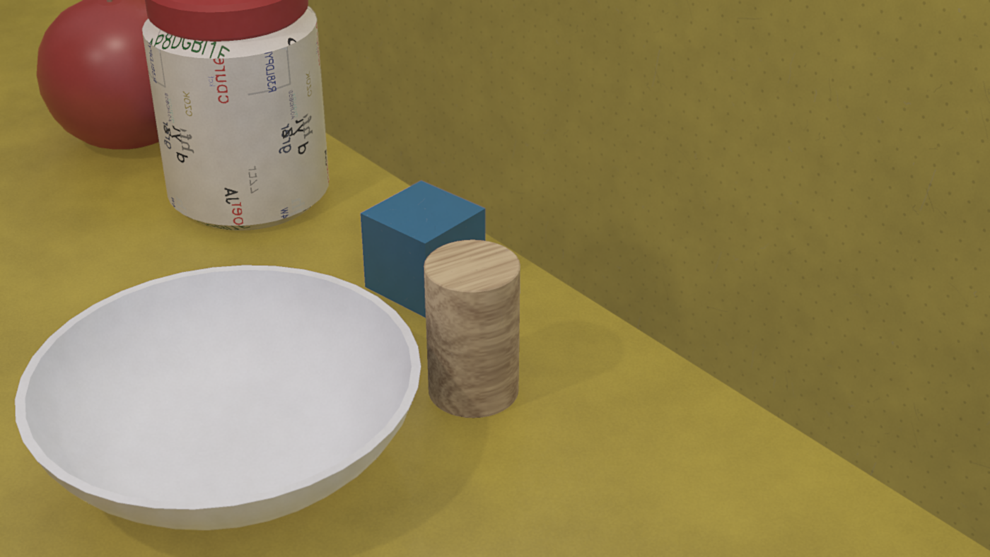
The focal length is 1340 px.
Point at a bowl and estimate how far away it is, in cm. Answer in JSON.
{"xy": [218, 395], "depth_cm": 47.2}
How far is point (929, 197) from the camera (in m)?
0.73
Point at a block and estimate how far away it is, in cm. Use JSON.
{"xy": [413, 238], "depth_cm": 50.4}
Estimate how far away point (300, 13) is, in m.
0.54
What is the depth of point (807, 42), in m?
0.76
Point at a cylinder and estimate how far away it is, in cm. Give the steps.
Pixel: (472, 327)
Opposite edges: (472, 240), (472, 417)
Size in pixels = 417 − 240 = 177 px
Actual size ≈ 6.2 cm
Distance from the camera = focal length × actual size ÷ size in pixels = 1340 × 6.2 ÷ 177 = 46.9 cm
